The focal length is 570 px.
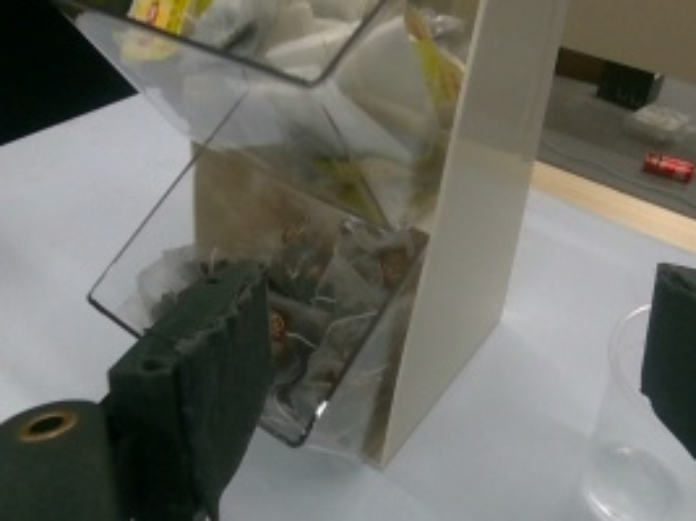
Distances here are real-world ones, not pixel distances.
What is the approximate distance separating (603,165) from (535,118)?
1.57 m

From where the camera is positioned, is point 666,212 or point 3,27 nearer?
point 666,212

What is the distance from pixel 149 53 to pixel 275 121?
0.142ft

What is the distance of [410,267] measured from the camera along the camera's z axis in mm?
216

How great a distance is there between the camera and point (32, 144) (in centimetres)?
51.7

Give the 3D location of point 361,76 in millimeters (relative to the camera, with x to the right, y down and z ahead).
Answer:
(4, -51, 156)

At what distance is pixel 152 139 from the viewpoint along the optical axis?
52.4 cm

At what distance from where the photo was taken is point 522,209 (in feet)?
0.93

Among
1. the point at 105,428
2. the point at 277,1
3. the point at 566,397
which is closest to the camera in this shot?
the point at 105,428

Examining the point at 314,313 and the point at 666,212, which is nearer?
the point at 314,313

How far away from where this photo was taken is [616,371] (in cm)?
20.2

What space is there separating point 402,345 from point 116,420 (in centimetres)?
18.2

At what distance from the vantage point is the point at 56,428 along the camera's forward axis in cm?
6.7

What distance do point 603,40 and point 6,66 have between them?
1.34 metres

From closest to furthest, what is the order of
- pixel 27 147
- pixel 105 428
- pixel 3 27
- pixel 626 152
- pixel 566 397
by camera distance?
pixel 105 428
pixel 566 397
pixel 27 147
pixel 3 27
pixel 626 152

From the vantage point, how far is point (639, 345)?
22.9cm

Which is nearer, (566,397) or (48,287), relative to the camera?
(566,397)

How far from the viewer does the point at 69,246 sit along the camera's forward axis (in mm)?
414

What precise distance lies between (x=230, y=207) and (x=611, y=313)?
0.24 metres

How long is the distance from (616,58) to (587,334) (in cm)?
137.7

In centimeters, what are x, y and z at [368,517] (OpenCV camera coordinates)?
(1.0, 11.8, 26.1)

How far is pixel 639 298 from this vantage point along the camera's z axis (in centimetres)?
35.7

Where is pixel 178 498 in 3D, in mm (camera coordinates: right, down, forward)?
(-20, 29, 71)
